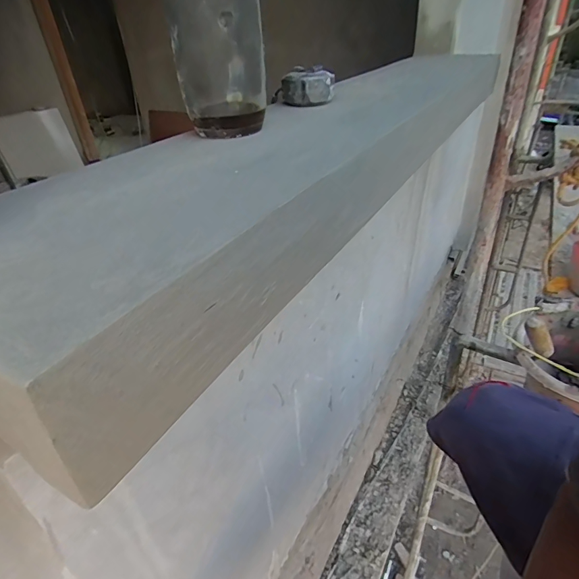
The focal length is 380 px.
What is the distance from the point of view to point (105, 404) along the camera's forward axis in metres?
0.15

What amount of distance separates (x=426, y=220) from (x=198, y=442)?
91.9cm

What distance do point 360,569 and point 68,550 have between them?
102.5 centimetres

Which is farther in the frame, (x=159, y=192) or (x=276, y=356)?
(x=276, y=356)

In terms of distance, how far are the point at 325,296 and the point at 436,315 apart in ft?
4.69

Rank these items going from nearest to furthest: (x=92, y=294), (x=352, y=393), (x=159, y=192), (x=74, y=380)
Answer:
(x=74, y=380), (x=92, y=294), (x=159, y=192), (x=352, y=393)

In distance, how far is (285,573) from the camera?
0.81 meters

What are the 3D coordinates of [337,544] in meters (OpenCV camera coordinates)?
(0.138, 0.729, 1.100)

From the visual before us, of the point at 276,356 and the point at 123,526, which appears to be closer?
the point at 123,526

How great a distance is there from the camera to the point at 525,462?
44.3 centimetres

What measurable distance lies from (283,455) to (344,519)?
2.300 feet

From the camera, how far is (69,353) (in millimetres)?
131

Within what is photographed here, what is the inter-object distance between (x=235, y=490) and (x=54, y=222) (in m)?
0.43

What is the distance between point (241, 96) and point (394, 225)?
21.35 inches

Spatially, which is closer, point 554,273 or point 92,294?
point 92,294

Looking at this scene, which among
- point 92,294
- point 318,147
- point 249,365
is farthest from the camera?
point 249,365

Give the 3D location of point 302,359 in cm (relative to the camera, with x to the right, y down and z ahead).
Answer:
(2.0, 10.6, 58.4)

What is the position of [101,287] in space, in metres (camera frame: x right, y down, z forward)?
(-0.078, -0.001, 0.160)

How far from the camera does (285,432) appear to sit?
59.7 cm

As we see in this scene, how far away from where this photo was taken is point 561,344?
91.5cm

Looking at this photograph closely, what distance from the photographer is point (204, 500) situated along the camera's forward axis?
1.449 feet

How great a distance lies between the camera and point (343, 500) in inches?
46.57

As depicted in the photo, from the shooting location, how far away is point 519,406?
48.4cm
